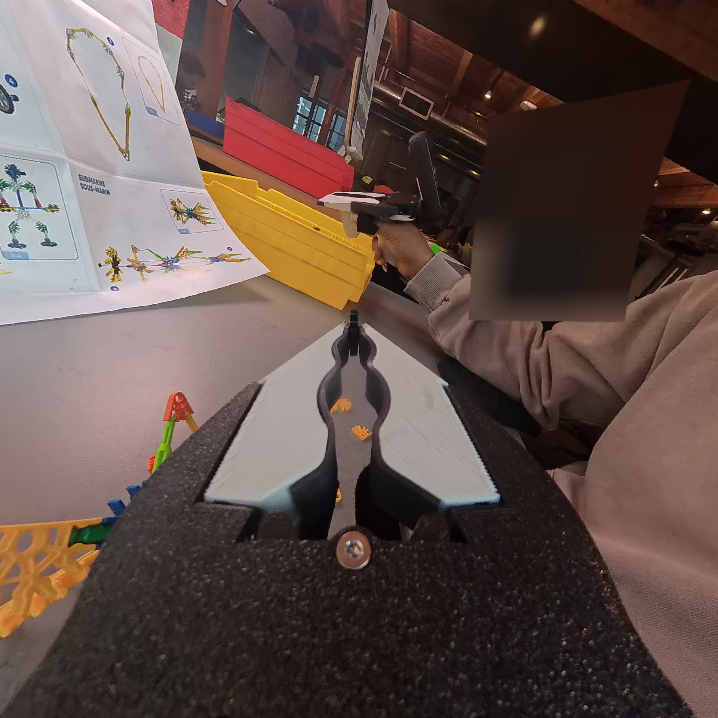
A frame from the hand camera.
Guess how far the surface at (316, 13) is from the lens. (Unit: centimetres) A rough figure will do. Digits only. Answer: 431
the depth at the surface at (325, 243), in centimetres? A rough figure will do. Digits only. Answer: 45
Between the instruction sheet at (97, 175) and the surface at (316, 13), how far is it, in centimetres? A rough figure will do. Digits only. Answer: 625
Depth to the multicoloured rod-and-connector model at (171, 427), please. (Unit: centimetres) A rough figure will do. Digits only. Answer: 14
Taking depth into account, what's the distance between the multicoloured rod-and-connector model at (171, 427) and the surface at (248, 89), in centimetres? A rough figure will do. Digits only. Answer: 555
